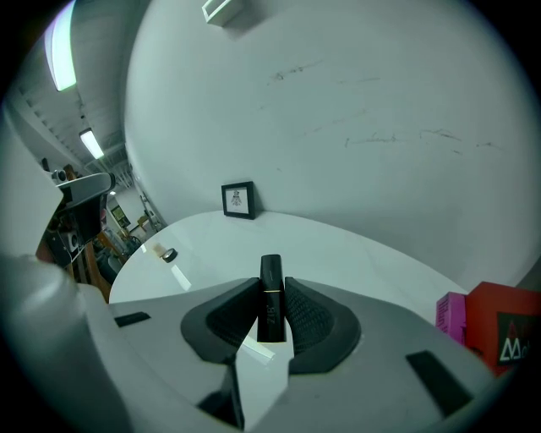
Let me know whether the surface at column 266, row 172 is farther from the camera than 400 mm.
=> No
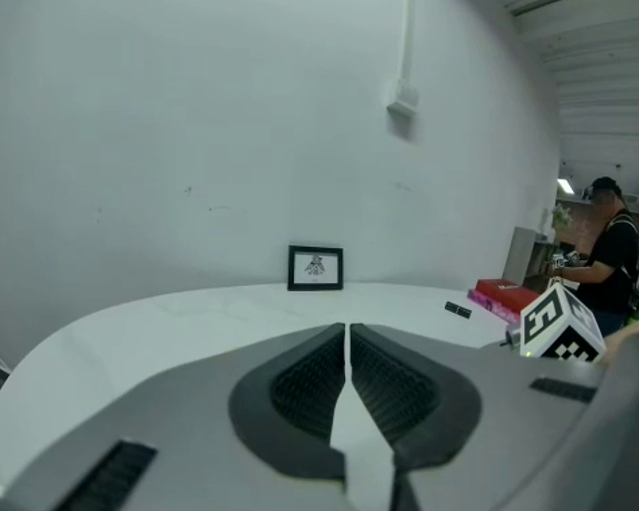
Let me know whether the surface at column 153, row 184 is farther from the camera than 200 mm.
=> Yes
